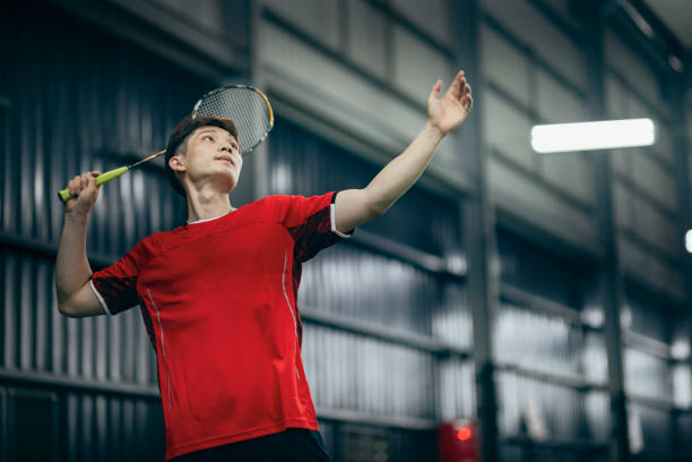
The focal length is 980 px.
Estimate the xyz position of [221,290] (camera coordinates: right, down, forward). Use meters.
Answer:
(-0.35, 0.16, 2.72)

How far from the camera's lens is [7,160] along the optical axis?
651 centimetres

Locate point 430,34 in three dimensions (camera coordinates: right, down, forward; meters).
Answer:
(1.05, -2.45, 12.21)

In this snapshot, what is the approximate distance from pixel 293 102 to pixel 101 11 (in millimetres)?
2362

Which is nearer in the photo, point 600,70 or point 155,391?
point 155,391

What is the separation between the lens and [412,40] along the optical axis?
11.8 m

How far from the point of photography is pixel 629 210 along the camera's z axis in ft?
58.6

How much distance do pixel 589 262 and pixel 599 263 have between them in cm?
18

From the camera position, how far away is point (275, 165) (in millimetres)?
9320

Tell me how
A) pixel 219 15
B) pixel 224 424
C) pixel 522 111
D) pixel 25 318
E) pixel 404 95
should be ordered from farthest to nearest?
pixel 522 111, pixel 404 95, pixel 219 15, pixel 25 318, pixel 224 424

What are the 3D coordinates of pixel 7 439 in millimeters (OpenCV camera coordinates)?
(-2169, 1336, 6270)

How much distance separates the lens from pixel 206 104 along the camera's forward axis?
12.2 ft

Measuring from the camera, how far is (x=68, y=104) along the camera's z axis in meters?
7.09

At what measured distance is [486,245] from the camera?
1238 centimetres

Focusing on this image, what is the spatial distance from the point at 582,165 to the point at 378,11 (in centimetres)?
640

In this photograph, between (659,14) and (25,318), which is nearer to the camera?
(25,318)

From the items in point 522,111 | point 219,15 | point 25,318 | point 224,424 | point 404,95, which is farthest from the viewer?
point 522,111

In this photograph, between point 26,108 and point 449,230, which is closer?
point 26,108

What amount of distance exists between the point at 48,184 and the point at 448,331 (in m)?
6.43

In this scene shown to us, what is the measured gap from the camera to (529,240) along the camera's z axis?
14586 mm

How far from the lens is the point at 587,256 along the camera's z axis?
51.5ft

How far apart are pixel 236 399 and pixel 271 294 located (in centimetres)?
30

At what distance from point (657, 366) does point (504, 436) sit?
8.14 metres
